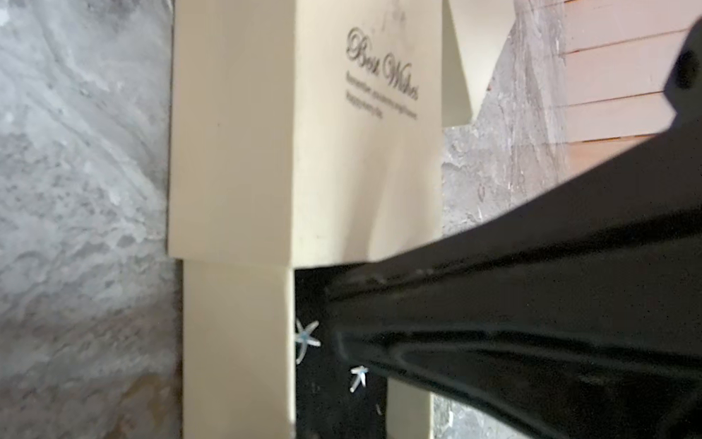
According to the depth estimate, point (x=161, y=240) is ten centimetres from the camera.
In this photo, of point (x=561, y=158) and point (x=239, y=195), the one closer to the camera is point (x=239, y=195).
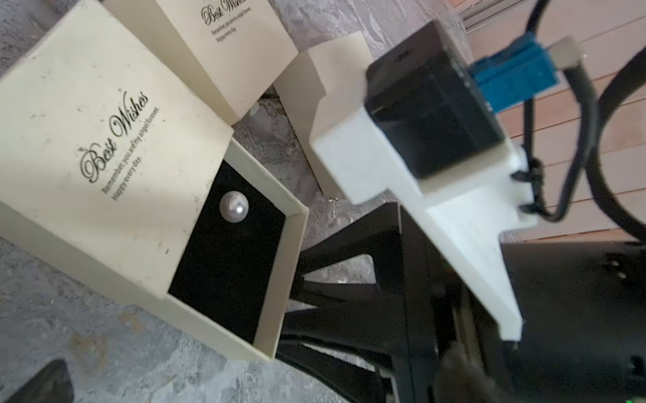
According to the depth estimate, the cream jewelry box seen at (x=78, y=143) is eleven centimetres from the camera.
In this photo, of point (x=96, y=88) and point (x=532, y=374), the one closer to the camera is point (x=96, y=88).
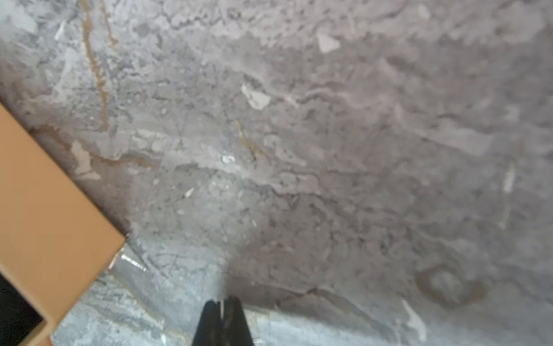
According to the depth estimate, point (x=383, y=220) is nine centimetres from the camera.
